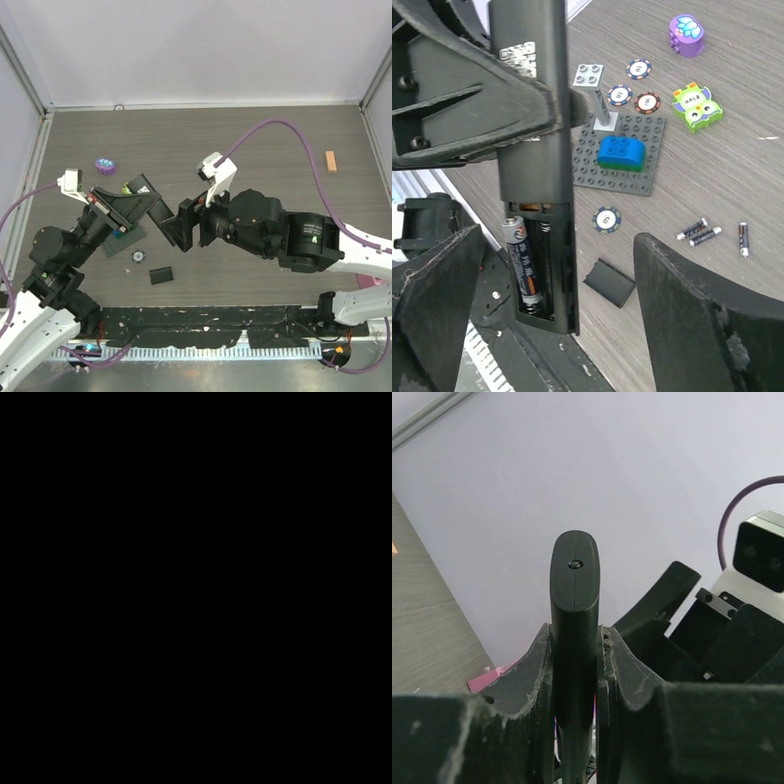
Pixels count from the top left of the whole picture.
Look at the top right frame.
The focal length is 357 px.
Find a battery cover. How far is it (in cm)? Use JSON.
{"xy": [609, 282], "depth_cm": 46.8}
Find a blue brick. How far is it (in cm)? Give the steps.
Position in the image: (620, 153)
Endpoints: (598, 150), (645, 156)
Apparent span = sqrt((645 - 598)^2 + (156 - 150)^2) = 47 px
Physical span ≈ 6.4 cm
Distance = focal length * physical span / apparent span = 357 * 6.4 / 47 = 48.6 cm
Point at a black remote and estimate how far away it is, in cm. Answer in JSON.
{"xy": [535, 169], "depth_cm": 15.1}
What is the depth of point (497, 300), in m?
0.50
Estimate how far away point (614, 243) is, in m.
0.49
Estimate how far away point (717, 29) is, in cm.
56.8
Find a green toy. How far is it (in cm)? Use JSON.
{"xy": [697, 107], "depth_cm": 50.6}
